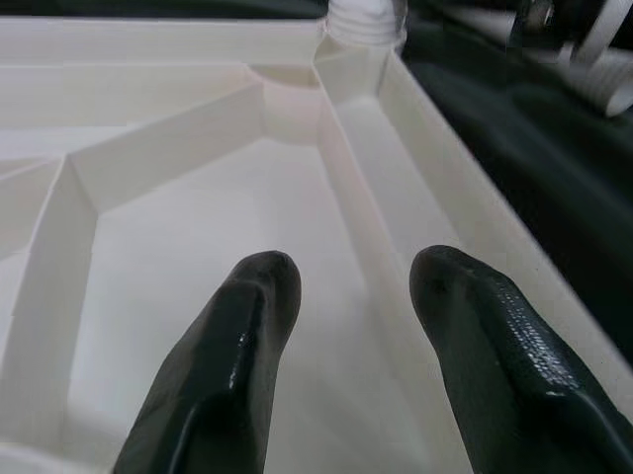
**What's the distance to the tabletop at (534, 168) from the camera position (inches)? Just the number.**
8.7

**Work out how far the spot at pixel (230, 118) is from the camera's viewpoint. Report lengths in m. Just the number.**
0.210

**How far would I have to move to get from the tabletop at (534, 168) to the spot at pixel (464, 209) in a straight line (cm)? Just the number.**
8.0

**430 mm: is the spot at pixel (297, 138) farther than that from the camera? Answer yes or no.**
no

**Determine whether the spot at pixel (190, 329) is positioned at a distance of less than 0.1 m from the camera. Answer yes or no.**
yes

